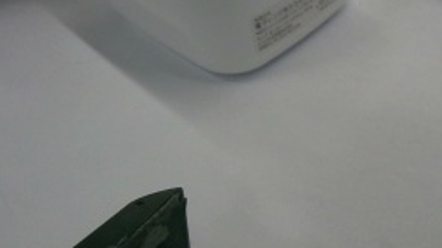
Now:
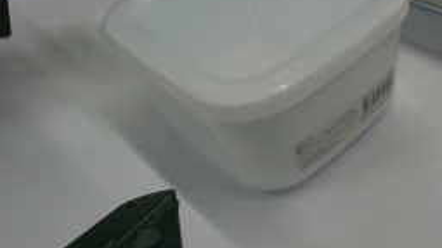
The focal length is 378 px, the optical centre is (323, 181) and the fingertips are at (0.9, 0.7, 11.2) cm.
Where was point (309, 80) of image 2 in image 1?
out of view
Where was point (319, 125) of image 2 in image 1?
[278, 0]
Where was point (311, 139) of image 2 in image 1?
[269, 14]
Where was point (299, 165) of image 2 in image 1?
[257, 43]
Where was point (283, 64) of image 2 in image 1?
out of view
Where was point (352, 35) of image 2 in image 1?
out of view
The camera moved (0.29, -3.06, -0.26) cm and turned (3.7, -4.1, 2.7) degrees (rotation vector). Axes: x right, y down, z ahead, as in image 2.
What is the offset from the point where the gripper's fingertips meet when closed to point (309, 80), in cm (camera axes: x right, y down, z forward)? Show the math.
Match in image 1: out of view, so can't triangulate
Depth by eye ~ 14.0 cm
Right of the camera = (x - centre x) * depth / focal length = (309 - 323) * 14.0 / 378 = -0.5 cm
Down from the camera = (y - centre y) * depth / focal length = (80 - 181) * 14.0 / 378 = -3.7 cm
From the fingertips = (right, down, depth) - fingertips = (-0.5, -3.7, 14.0) - (0.9, 0.7, 11.2) = (-1.4, -4.4, 2.8) cm
Between the fingers? no
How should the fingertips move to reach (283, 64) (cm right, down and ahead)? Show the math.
Match in image 1: out of view, so can't triangulate
Depth by eye ~ 14.0 cm
Right of the camera = (x - centre x) * depth / focal length = (283 - 323) * 14.0 / 378 = -1.5 cm
Down from the camera = (y - centre y) * depth / focal length = (64 - 181) * 14.0 / 378 = -4.3 cm
From the fingertips = (right, down, depth) - fingertips = (-1.5, -4.3, 14.0) - (0.9, 0.7, 11.2) = (-2.4, -5.0, 2.8) cm
Between the fingers? no
